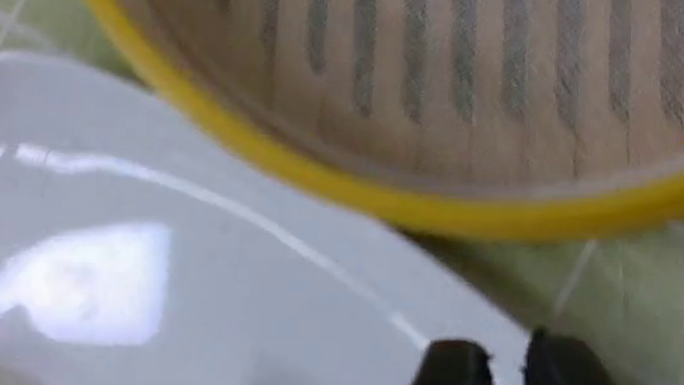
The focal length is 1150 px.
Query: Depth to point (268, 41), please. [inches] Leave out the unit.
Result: 12.5
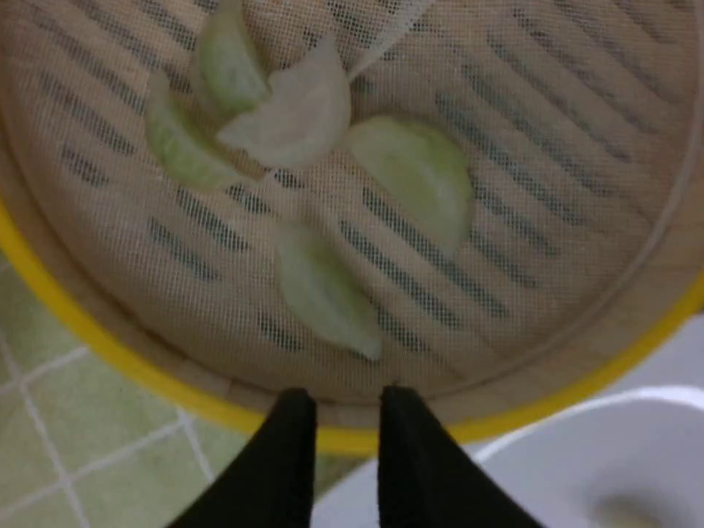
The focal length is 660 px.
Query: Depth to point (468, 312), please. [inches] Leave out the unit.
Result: 8.8
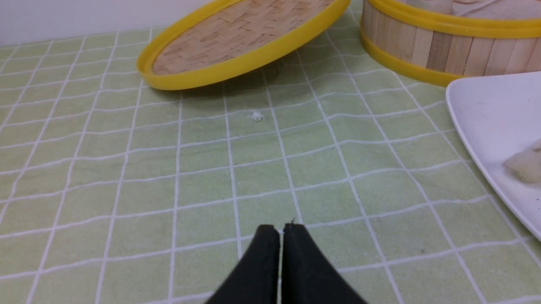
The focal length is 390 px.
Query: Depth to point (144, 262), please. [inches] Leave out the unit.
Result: 10.9
